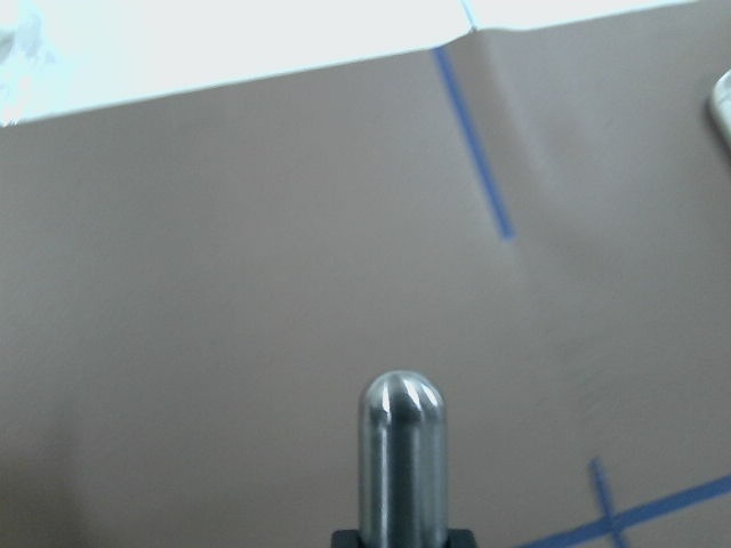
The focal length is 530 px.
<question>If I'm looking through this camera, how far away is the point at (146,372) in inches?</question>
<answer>It's roughly 15.6in from the lens.</answer>
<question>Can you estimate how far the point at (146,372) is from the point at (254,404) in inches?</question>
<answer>Just about 3.3in.</answer>
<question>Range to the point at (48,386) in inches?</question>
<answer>15.2in.</answer>
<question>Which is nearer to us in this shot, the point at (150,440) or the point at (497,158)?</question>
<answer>The point at (150,440), I think.</answer>
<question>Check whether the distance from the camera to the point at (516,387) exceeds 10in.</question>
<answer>yep</answer>
